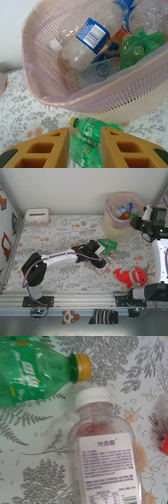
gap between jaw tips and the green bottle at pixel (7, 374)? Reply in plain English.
Straight-line range from the fingertips to the green bottle at pixel (7, 374): 12.1 cm.
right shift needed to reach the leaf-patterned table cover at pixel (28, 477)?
nope
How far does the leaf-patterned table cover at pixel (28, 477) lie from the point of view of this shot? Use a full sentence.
In this image, the depth of the leaf-patterned table cover at pixel (28, 477) is roughly 18.5 cm.
